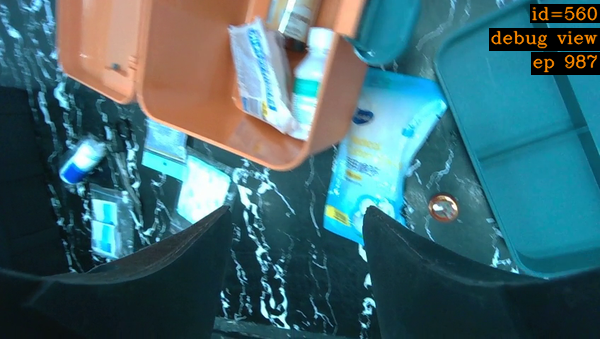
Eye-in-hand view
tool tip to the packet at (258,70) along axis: 17 cm.
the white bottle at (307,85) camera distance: 28 cm.
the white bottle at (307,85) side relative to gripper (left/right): Right.
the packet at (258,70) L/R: Left.
